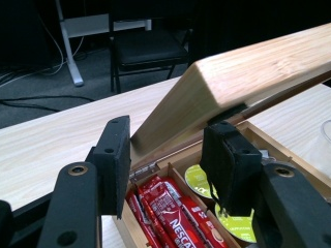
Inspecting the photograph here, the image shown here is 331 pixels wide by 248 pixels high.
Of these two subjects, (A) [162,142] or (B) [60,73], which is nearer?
(A) [162,142]

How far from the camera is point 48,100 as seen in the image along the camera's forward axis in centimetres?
154.2

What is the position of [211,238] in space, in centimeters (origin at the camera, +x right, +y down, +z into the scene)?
(4.2, 10.6, 21.1)

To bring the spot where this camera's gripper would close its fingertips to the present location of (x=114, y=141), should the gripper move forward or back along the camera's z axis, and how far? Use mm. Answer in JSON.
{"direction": "back", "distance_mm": 30}

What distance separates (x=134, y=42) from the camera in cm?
131.5

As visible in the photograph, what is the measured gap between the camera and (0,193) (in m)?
0.308

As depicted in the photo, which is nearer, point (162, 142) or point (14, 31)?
point (162, 142)

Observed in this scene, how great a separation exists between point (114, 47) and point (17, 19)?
0.822 m

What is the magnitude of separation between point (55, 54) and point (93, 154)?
2155 mm

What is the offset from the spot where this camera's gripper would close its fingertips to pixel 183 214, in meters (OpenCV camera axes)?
(0.016, 0.081, 0.107)

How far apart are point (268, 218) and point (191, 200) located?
17.6cm

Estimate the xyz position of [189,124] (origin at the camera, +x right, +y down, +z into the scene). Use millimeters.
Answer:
(7, 0, 70)

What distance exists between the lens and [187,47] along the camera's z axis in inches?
51.75

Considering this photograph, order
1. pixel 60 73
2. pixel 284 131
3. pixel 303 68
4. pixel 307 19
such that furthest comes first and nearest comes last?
pixel 60 73 → pixel 307 19 → pixel 284 131 → pixel 303 68

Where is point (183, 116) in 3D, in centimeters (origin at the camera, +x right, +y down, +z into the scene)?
(0.5, -0.2, 7.1)

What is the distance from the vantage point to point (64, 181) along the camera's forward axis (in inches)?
2.49

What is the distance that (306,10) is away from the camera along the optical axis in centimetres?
107.9

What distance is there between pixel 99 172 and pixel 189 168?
8.07 inches

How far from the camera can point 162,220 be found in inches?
8.63

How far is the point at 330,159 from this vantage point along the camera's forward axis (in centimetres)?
31.0

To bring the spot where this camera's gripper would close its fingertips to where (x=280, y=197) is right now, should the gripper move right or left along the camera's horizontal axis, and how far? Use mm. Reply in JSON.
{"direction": "right", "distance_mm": 29}

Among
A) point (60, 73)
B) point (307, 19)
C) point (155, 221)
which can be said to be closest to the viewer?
point (155, 221)

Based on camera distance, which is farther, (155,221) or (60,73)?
(60,73)

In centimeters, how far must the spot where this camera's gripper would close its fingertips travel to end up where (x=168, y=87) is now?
45.0

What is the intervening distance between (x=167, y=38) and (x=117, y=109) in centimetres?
102.1

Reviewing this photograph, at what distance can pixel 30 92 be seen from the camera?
5.292 ft

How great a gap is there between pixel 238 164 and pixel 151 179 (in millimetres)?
198
